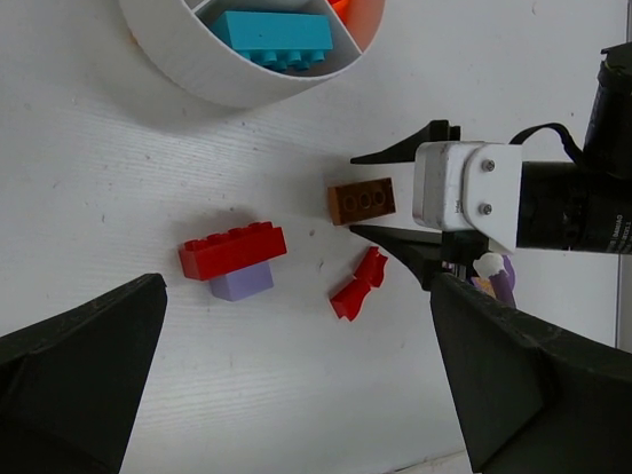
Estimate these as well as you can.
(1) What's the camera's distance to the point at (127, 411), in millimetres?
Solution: Roughly 122 millimetres from the viewpoint.
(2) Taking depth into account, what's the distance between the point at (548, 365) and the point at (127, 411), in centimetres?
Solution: The distance is about 10.5 centimetres.
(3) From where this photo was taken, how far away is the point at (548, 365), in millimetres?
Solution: 77 millimetres.
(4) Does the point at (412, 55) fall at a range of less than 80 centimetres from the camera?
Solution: Yes
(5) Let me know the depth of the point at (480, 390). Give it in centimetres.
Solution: 10.8 centimetres from the camera.
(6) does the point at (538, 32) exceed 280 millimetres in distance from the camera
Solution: Yes
